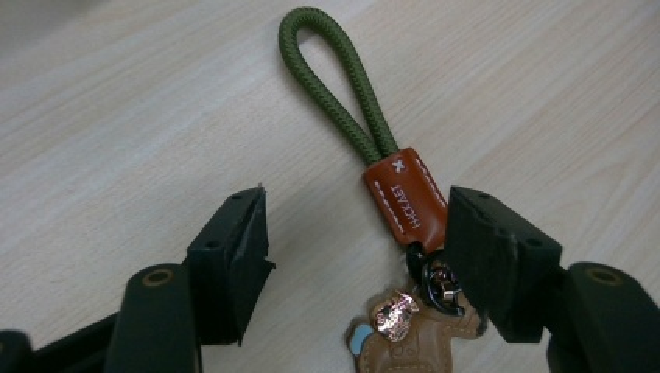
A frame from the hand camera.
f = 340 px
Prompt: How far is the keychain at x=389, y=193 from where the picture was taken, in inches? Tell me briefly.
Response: In camera coordinates, the keychain at x=389, y=193 has a depth of 4.9 inches.

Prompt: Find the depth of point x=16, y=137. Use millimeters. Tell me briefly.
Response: The camera is separated from point x=16, y=137 by 111 millimeters.

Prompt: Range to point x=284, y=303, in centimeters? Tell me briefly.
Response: From the viewpoint of this photo, point x=284, y=303 is 12.3 centimeters away.

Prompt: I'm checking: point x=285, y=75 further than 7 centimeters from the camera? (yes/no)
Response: Yes

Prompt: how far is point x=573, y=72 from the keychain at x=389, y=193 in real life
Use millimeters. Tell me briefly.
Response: The distance of the keychain at x=389, y=193 from point x=573, y=72 is about 115 millimeters.

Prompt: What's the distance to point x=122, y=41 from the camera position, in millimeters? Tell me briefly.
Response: The distance from the camera to point x=122, y=41 is 120 millimeters.

